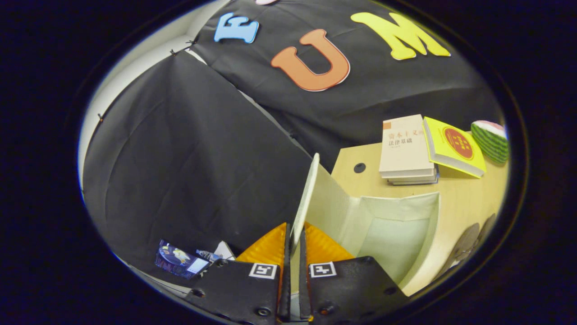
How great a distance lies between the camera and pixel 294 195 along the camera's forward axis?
895 millimetres

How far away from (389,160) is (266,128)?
0.667 meters

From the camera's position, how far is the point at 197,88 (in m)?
0.623

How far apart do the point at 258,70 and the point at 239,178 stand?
690 millimetres

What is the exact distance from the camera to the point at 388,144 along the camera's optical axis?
39.6 centimetres

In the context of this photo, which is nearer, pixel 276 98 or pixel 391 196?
pixel 391 196

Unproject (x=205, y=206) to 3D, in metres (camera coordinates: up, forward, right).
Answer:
(-0.280, 0.706, -0.508)

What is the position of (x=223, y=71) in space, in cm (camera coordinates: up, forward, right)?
(65.6, 63.5, -42.5)

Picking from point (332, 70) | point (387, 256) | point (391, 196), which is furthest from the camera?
point (332, 70)

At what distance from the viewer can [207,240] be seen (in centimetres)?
69.6

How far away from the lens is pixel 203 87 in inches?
25.23

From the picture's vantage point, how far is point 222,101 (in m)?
0.703

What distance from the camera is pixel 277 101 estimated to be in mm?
726

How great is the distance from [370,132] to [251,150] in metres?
0.638

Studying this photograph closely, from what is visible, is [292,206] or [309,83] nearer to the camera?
[309,83]

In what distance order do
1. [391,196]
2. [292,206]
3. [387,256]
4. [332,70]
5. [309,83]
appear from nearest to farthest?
1. [387,256]
2. [391,196]
3. [332,70]
4. [309,83]
5. [292,206]

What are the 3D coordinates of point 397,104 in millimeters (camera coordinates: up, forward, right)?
(281, 422, 426)

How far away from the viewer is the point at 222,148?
731 mm

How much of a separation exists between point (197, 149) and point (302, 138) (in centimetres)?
64.5

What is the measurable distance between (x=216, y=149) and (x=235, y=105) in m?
0.306

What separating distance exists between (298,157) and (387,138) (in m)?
0.561

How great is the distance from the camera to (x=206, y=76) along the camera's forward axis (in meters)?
0.629
